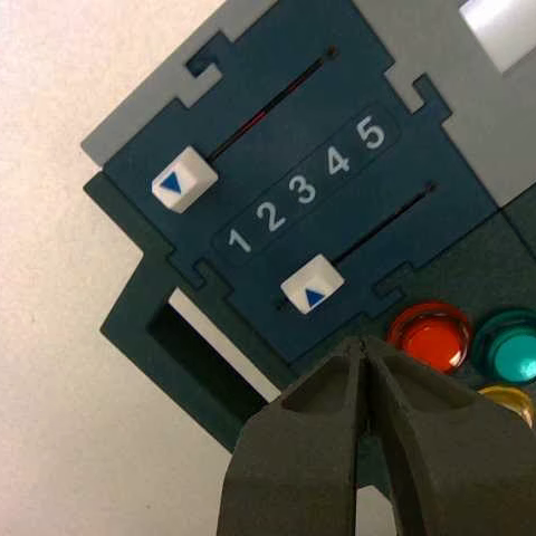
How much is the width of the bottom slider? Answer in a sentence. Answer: It measures about 0.8 inches.
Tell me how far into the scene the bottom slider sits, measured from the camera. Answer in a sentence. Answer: That's 6.5 inches.
